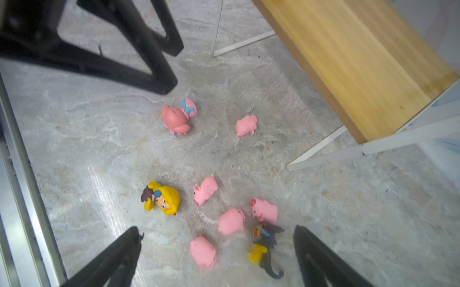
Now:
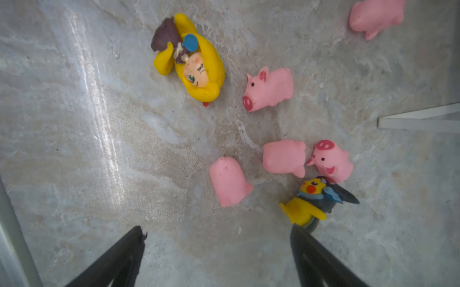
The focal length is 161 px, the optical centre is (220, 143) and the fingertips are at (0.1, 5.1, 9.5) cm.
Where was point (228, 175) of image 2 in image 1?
[198, 249]
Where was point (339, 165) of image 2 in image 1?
[263, 211]
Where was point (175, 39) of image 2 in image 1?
[151, 193]
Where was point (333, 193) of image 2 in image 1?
[264, 232]
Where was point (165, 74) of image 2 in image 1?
[151, 209]
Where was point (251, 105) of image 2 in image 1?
[197, 203]
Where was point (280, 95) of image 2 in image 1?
[209, 192]
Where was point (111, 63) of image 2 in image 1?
[125, 215]
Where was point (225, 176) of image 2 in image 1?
[197, 250]
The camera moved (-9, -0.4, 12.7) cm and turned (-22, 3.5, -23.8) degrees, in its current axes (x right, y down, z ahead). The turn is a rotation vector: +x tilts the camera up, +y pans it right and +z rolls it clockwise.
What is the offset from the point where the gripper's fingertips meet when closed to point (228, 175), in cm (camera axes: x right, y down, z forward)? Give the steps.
Match in image 1: (198, 249)
Lens distortion: small, but non-square pixels can throw off triangulation
Estimated depth ≈ 13.8 cm
Right of the camera = (x − centre x) × depth / focal length = (228 − 220) × 13.8 / 161 = 0.7 cm
Down from the camera = (y − centre y) × depth / focal length = (175 − 143) × 13.8 / 161 = 2.7 cm
Offset = (right, down, depth) − fingertips = (0.7, 2.7, 13.8) − (0.1, 5.1, 9.5) = (0.6, -2.4, 4.3) cm
Would the fingertips close on that exact spot? no
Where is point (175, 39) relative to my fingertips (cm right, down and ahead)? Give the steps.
Match in image 1: (151, 193)
Lens distortion: small, but non-square pixels can throw off triangulation
Estimated depth ≈ 11.0 cm
Right of the camera ≈ -3.0 cm
Down from the camera ≈ -6.7 cm
Offset = (right, down, depth) − fingertips = (-3.0, -6.7, 11.0) − (0.1, 5.1, 9.5) = (-3.1, -11.8, 1.5) cm
Would the fingertips close on that exact spot? no
